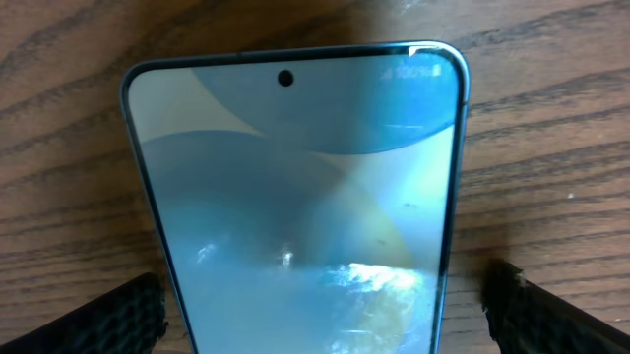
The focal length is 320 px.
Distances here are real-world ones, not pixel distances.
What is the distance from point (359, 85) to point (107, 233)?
0.282ft

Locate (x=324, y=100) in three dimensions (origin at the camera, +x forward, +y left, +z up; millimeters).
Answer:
(72, -2, 17)

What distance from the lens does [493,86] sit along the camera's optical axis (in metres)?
0.076

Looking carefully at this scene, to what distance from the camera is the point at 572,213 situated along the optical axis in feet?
0.287

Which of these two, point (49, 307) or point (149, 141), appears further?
point (49, 307)

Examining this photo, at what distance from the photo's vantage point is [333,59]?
0.226ft

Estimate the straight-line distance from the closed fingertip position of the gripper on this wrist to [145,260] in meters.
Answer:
0.053

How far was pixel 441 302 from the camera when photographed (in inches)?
3.69

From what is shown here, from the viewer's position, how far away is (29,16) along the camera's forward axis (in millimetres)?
75

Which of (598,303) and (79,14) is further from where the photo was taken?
(598,303)

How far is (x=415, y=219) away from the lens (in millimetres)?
82

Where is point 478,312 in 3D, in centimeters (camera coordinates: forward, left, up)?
(10.2, -5.2, -4.3)

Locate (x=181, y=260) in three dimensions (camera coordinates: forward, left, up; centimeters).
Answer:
(9.0, 3.8, -2.3)

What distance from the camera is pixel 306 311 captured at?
0.095 metres

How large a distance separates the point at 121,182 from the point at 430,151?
0.273ft

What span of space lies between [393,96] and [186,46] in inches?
1.95

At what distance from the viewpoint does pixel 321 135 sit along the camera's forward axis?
0.245 ft

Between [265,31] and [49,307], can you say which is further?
[49,307]

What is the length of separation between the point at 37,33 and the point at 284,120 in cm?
6.3

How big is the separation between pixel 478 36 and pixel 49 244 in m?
0.135

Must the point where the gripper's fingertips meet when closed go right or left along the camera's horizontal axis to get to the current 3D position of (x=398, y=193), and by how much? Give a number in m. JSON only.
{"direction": "right", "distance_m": 0.021}

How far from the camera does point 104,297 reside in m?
0.076

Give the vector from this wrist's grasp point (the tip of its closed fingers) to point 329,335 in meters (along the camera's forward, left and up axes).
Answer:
(0.003, -0.005, -0.015)
